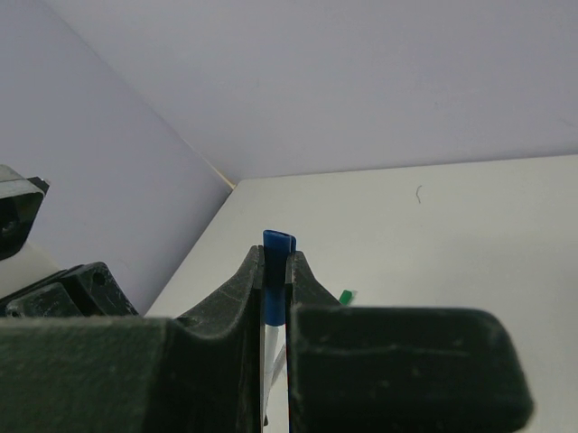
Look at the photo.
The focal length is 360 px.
From the lens, the spot at pixel column 279, row 253 is about 146 millimeters away.
Between the spot at pixel column 185, row 342 and the spot at pixel column 563, row 77, the one lying at greater depth is the spot at pixel column 563, row 77.
The camera depth at the spot at pixel column 221, row 144 is 776 millimeters.
The 3D distance between the spot at pixel column 563, row 77 and the spot at pixel column 415, row 133 comes to 179 millimeters.
Relative to the camera, the spot at pixel column 63, row 109 sits at a depth of 660 millimeters.
The spot at pixel column 173, row 302 lies at roughly 683 millimeters from the camera.
The camera sees the spot at pixel column 415, row 133 at a depth of 500 millimeters.
